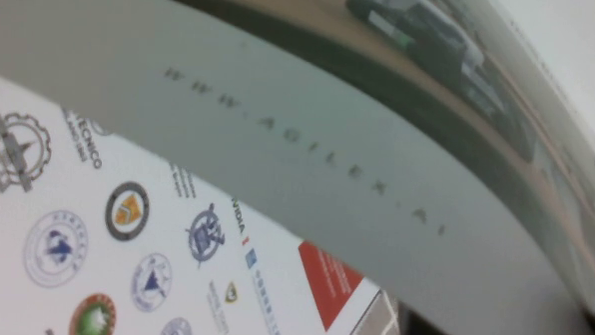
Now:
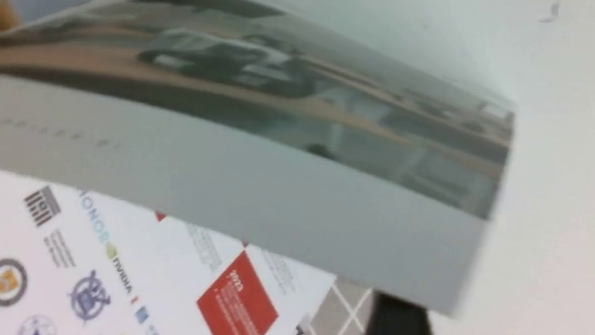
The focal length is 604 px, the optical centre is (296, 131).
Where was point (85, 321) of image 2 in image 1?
[199, 263]
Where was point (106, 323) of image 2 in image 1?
[218, 266]
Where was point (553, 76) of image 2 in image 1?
out of view
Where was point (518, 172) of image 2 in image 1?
out of view
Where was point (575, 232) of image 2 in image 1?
out of view
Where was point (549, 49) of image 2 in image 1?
out of view
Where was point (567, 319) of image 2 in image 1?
out of view
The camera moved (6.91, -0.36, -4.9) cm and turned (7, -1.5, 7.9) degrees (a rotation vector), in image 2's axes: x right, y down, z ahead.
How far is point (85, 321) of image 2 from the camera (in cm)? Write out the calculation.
In image 1: (199, 263)
Lens distortion: small
With the camera's turn undone = (199, 263) rotated by (-7, 1.5, -7.9) degrees = (237, 354)
Parallax in x = 237 - 85 = 152 px
Pixels from centre = 237 - 296 = -59 px
Depth = (focal length * move right - pixels from centre * move ahead) / parallax = (604 * 6.91 - (-59) * (-4.9)) / 152 = (4173.64 - 289.1) / 152 = 3884.54 / 152 = 25.6 cm
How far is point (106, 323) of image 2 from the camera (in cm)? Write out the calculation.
In image 1: (218, 266)
Lens distortion: small
With the camera's turn undone = (218, 266) rotated by (-7, 1.5, -7.9) degrees = (257, 354)
Parallax in x = 257 - 106 = 151 px
Pixels from centre = 257 - 296 = -39 px
Depth = (focal length * move right - pixels from centre * move ahead) / parallax = (604 * 6.91 - (-39) * (-4.9)) / 151 = (4173.64 - 191.1) / 151 = 3982.54 / 151 = 26.4 cm
